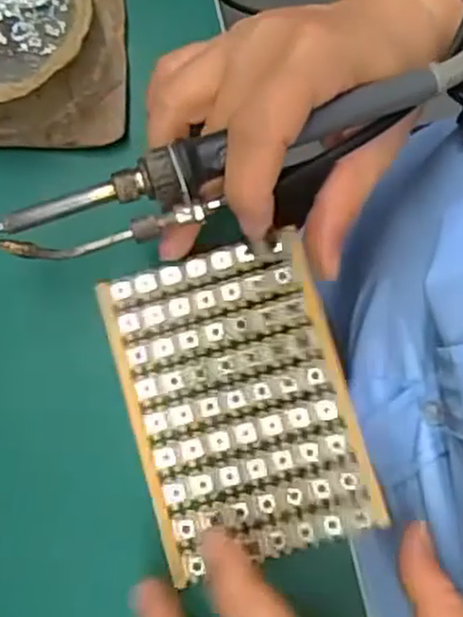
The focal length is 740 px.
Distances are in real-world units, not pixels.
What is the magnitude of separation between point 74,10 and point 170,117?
0.062 meters

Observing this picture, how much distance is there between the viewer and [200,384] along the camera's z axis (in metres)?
0.307

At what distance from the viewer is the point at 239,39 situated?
0.284 metres

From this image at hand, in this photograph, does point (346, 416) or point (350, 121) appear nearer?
point (350, 121)

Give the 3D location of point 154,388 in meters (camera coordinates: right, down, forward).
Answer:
(-0.032, 0.032, 0.307)

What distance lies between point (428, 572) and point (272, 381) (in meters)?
0.088

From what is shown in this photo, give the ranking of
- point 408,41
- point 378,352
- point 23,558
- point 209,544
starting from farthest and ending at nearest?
point 23,558 → point 378,352 → point 408,41 → point 209,544

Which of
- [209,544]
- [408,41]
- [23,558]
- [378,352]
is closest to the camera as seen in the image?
[209,544]

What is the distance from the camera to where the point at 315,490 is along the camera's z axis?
30.0cm

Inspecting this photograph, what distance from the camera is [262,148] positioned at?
25.3 centimetres

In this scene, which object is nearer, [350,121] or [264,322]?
[350,121]

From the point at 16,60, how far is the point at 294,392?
191mm

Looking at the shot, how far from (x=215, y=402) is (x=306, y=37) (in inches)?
5.80

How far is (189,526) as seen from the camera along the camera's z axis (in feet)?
0.982

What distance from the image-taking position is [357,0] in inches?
11.99

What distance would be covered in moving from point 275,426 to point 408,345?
0.077 metres

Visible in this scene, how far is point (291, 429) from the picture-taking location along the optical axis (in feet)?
0.995

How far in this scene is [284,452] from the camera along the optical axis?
0.993 feet

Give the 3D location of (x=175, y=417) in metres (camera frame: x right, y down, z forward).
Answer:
(-0.023, 0.043, 0.305)

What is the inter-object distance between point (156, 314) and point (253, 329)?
41 mm

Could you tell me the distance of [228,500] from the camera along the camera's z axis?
11.96 inches

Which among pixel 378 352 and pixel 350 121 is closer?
pixel 350 121

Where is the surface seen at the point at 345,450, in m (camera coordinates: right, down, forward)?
(0.045, 0.055, 0.301)
